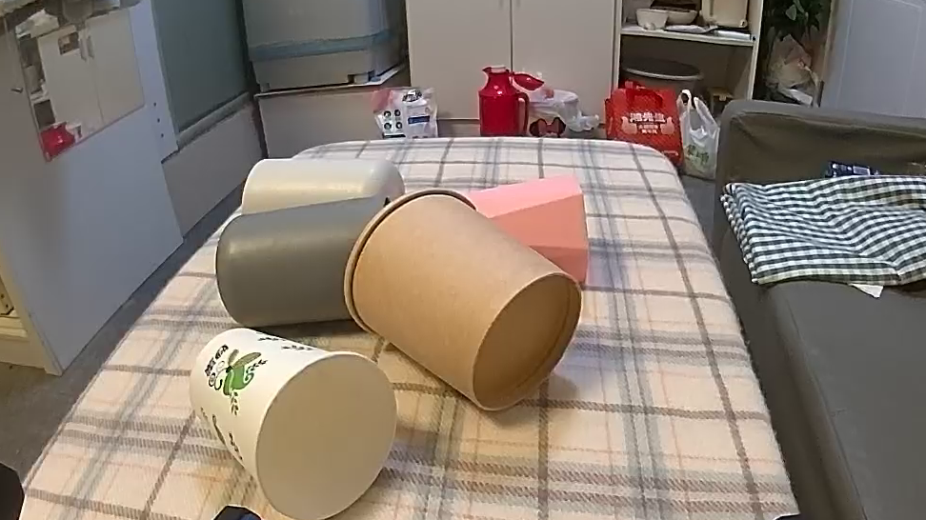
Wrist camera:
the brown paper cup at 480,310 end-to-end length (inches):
4.6
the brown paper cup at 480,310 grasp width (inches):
2.8
